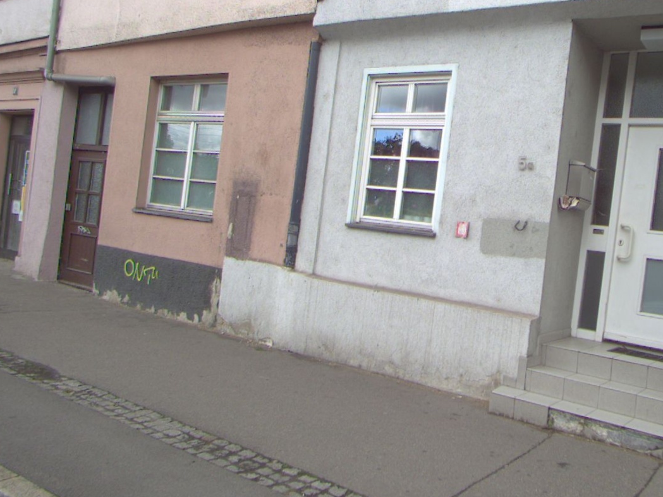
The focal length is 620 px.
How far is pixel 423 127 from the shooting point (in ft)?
21.2

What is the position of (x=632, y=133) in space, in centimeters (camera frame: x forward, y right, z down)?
(579, 297, -110)

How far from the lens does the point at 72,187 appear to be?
10869mm

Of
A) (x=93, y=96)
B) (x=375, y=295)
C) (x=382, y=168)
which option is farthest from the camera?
(x=93, y=96)

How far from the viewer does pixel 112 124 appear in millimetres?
9742

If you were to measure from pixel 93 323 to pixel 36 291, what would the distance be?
231 cm

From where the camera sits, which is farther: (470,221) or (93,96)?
(93,96)

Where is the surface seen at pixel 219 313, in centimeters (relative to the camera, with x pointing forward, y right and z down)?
(804, -134, 77)

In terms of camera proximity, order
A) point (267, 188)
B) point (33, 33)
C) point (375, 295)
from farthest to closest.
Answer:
point (33, 33), point (267, 188), point (375, 295)

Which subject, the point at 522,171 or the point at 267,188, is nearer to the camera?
the point at 522,171

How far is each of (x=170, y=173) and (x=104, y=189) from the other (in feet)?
3.91

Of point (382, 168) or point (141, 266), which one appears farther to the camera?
point (141, 266)

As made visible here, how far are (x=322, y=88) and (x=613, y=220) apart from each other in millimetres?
3542

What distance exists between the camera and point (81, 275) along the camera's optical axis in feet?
34.5

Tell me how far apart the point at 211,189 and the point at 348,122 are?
2410 mm

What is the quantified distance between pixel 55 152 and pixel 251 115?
4.30 meters

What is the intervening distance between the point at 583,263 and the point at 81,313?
6242 millimetres

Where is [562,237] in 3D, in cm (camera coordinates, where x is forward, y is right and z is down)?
(560, 217, -10)

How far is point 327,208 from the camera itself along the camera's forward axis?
7197 mm

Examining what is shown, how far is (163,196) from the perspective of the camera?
30.6 feet

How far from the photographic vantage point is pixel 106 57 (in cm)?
995

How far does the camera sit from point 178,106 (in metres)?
9.17

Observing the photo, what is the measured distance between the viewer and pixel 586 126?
5.73 m
